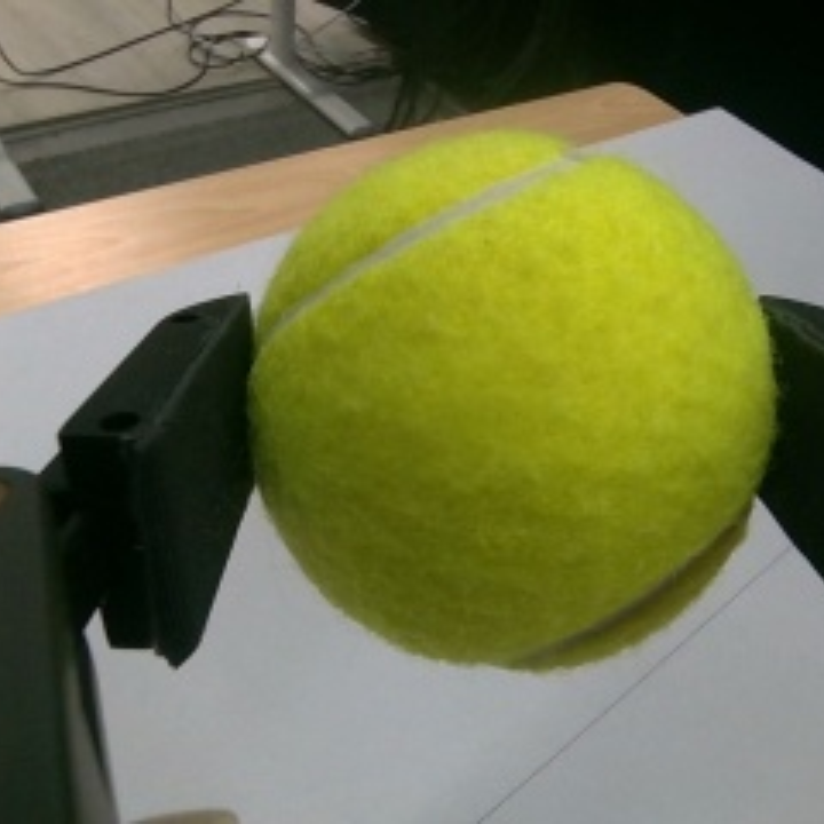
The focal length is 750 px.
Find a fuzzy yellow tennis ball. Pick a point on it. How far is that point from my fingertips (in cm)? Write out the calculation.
Where the fingertips would meet: at (485, 379), depth: about 10.8 cm
Fuzzy yellow tennis ball: at (516, 386), depth: about 7.8 cm
Forward = object depth - fingertip depth = 7.8 - 10.8 = -3.0 cm
Right of the fingertips: about 0.2 cm
Down from the fingertips: about 0.2 cm
Distance = sqrt(forward^2 + right^2 + down^2) = sqrt((-3.0)^2 + 0.2^2 + 0.2^2) = 3.0 cm
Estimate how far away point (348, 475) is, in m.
0.086
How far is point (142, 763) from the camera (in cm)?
23.2
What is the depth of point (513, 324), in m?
0.078
